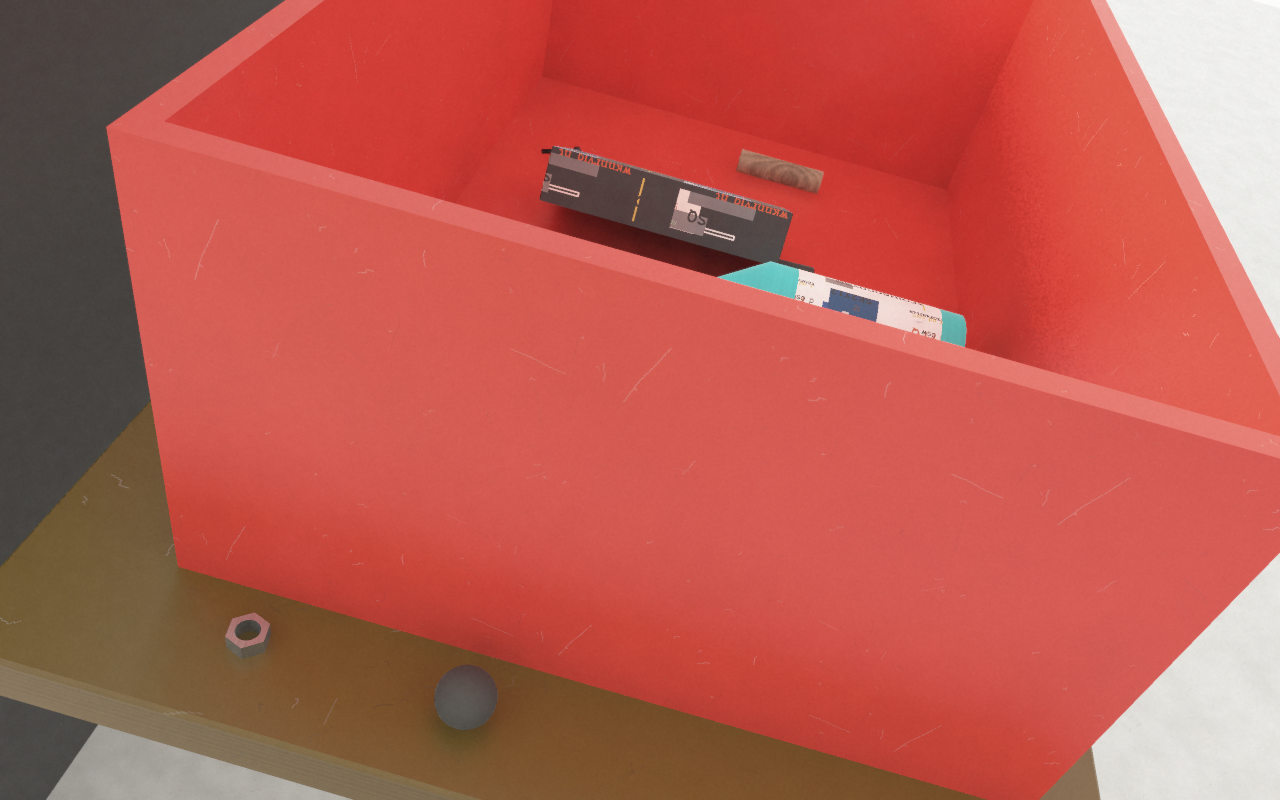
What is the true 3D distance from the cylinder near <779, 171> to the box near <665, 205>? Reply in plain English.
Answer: They're about 7.9 inches apart.
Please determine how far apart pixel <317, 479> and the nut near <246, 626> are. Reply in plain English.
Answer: Straight line: 3.4 inches.
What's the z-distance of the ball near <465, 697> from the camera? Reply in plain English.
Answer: Its depth is about 16.1 inches.
